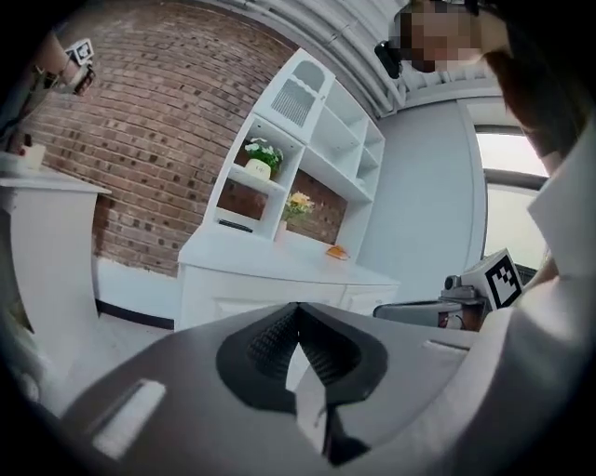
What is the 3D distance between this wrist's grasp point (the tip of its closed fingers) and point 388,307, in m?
0.109

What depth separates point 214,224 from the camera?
0.499 metres

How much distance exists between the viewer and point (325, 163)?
734 mm

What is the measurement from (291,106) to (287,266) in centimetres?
71.8

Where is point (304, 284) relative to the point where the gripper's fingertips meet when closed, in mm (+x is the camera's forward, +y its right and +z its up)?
(190, 8, -56)

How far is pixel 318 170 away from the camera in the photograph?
84.6cm

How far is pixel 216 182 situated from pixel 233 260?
0.381 meters

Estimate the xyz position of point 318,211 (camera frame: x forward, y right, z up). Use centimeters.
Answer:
(114.9, 16.7, 20.0)

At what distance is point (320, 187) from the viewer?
3.653 ft

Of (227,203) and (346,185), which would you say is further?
(346,185)

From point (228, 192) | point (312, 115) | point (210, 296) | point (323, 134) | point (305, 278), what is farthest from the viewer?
point (323, 134)

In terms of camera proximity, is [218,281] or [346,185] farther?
[346,185]

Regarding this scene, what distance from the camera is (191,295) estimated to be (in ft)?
0.597

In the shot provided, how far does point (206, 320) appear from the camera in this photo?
199 mm

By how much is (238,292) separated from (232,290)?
0.012 m

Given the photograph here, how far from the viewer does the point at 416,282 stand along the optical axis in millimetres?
859

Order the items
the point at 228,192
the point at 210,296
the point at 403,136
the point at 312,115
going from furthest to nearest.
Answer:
the point at 403,136, the point at 228,192, the point at 312,115, the point at 210,296

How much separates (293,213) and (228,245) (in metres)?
0.467

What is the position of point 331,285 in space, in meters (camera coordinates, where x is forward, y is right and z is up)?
(0.349, 0.089, -0.132)

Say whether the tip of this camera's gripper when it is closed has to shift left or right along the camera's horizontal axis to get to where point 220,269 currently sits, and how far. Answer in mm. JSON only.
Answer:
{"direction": "left", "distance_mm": 129}

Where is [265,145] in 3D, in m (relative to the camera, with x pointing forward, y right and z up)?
(0.563, -0.144, 0.407)

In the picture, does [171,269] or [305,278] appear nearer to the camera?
[305,278]

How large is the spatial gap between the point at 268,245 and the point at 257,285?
265 mm

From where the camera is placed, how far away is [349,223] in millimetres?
1143

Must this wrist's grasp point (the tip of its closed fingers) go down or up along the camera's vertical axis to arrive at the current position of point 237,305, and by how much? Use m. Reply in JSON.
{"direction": "down", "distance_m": 0.073}

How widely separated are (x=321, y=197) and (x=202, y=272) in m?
1.079

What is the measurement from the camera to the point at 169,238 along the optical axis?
618 millimetres
